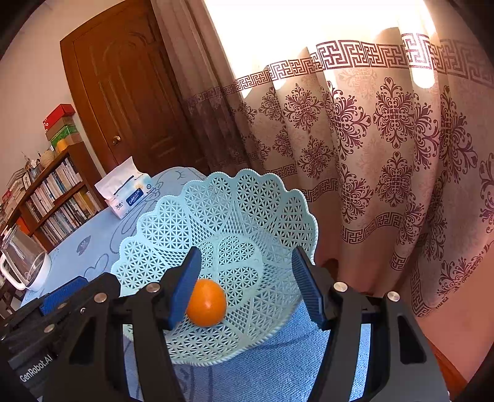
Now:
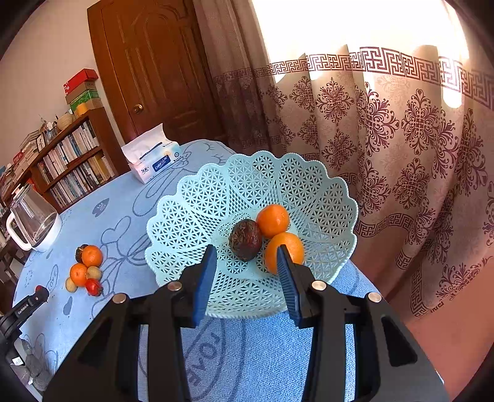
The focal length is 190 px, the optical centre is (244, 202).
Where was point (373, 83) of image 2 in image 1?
[335, 81]
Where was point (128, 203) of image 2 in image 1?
[106, 240]
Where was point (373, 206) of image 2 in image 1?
[356, 211]
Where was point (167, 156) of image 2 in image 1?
[139, 189]
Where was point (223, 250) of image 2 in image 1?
hidden
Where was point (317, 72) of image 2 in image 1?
[280, 81]
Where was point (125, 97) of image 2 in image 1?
[103, 129]
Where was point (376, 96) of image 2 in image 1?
[340, 94]
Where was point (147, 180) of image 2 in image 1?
[122, 215]
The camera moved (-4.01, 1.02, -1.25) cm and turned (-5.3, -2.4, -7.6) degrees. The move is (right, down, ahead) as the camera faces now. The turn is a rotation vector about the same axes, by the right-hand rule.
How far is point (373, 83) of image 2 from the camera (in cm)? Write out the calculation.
In image 1: (335, 81)
Lens distortion: too large to triangulate
Estimated depth ~ 22.4 cm
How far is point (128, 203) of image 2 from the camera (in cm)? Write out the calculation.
In image 1: (106, 240)
Lens distortion: too large to triangulate
Estimated depth ~ 35.6 cm
